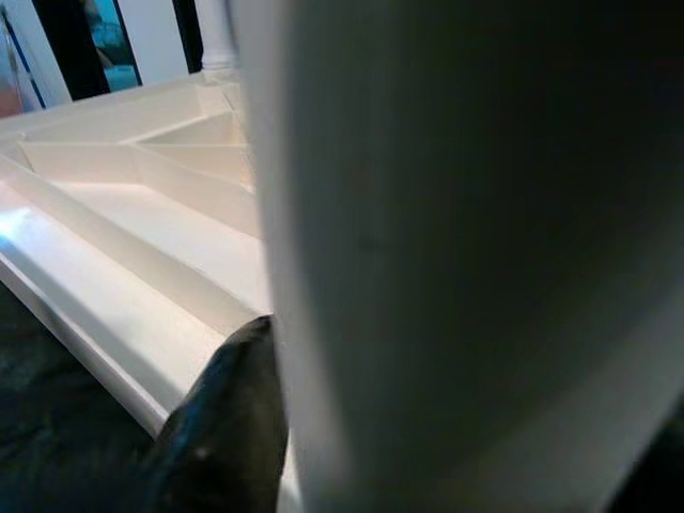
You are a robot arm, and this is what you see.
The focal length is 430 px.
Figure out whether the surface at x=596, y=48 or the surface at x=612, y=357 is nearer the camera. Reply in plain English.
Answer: Depth-wise, of the surface at x=612, y=357 and the surface at x=596, y=48, the nearer is the surface at x=596, y=48.
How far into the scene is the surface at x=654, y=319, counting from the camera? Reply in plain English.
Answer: Measured from the camera, the surface at x=654, y=319 is 0.09m away.
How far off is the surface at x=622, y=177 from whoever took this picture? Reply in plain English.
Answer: By my estimate, the surface at x=622, y=177 is 0.07m from the camera.
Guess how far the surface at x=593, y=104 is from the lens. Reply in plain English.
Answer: The z-distance from the camera to the surface at x=593, y=104 is 0.06m.
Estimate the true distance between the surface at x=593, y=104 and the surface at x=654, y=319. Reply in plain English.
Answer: The surface at x=593, y=104 and the surface at x=654, y=319 are 0.05m apart.
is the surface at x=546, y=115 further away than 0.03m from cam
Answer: Yep.
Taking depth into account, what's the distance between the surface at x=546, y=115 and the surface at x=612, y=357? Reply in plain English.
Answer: Going straight from the surface at x=546, y=115 to the surface at x=612, y=357 covers 0.07m.
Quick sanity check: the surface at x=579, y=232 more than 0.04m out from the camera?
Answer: Yep.
